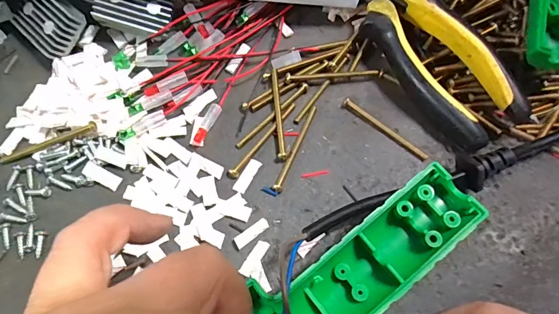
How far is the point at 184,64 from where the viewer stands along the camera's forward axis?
9.18 inches

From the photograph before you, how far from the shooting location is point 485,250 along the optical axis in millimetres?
195

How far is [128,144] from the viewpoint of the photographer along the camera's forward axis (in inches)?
8.48

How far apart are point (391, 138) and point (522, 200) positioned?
73 mm

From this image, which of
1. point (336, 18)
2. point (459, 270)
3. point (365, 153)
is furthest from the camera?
point (336, 18)

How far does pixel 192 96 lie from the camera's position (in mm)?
228

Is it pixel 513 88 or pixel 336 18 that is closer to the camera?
pixel 513 88

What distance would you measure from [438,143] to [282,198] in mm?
94

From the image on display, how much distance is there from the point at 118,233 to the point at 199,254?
0.028 metres

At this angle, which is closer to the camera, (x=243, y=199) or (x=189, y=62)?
(x=243, y=199)

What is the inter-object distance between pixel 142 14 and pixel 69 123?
0.258ft

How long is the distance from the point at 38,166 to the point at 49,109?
0.034 meters

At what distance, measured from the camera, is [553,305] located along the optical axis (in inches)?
7.47

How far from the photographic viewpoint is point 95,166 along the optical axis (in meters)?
0.211

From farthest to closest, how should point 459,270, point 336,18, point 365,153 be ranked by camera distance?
1. point 336,18
2. point 365,153
3. point 459,270

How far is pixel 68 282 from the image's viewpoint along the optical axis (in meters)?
0.110

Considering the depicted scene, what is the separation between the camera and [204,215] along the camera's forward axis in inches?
7.99

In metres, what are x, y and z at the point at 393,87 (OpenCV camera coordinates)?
(0.069, -0.042, 0.234)

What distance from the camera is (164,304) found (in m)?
0.105

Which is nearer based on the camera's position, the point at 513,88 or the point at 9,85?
the point at 513,88

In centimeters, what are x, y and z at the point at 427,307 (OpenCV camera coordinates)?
(7.2, 7.3, 18.9)

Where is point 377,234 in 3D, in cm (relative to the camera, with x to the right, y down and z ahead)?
(4.6, 3.7, 18.2)

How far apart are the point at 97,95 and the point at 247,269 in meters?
0.132
